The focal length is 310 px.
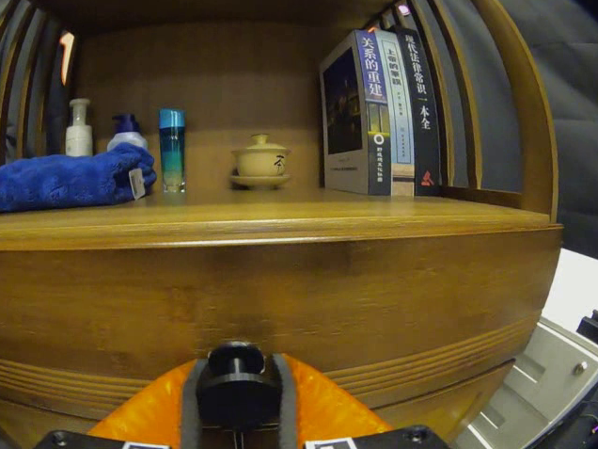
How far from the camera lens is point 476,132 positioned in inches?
11.66

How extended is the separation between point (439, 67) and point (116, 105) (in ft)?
1.70

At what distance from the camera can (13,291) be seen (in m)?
0.12

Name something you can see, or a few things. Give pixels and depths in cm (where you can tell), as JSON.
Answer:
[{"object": "saucer", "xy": [260, 182], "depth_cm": 42.4}, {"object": "wooden cabinet", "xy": [232, 297], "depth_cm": 15.4}, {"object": "blue-teal tube", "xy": [172, 147], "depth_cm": 43.6}, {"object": "dark round drawer knob", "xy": [236, 380]}]

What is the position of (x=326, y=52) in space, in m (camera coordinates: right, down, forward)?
(0.071, -0.376, 0.503)

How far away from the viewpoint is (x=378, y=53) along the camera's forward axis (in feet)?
1.06

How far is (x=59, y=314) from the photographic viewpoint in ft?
0.43

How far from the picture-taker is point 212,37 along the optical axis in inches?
17.82

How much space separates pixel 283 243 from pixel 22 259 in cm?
15.3

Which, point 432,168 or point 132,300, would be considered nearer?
point 132,300

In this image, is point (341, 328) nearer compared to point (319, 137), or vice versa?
point (341, 328)

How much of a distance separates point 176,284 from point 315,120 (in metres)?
0.46

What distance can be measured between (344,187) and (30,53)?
0.51 m

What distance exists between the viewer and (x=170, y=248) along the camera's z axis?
14.4 cm

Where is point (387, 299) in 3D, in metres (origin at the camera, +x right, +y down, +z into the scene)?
(0.054, 0.049, 0.171)

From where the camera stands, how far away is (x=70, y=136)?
1.247ft

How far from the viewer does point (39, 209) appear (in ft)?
0.70

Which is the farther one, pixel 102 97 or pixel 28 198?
pixel 102 97
